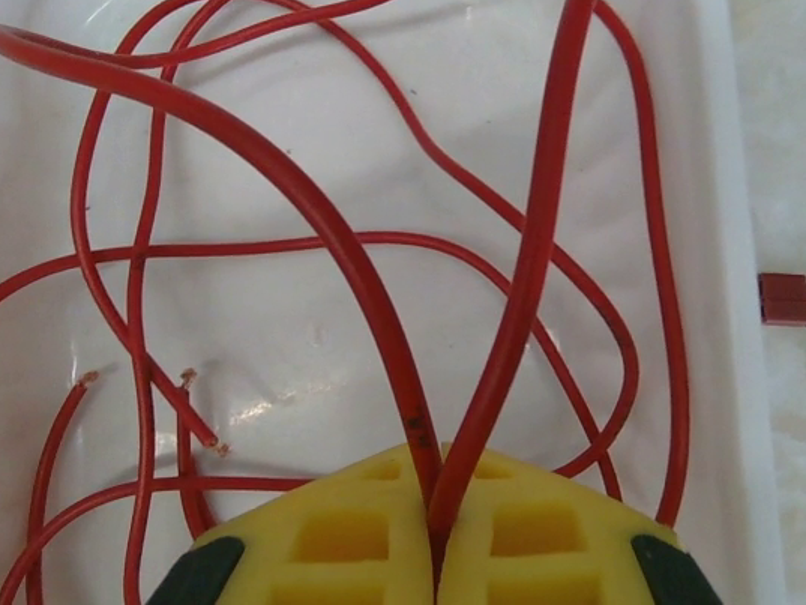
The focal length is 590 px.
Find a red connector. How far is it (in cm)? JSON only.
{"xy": [782, 290], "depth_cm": 15.1}
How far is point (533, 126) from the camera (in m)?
0.157
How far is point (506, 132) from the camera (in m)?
0.157
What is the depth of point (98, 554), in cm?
14.8
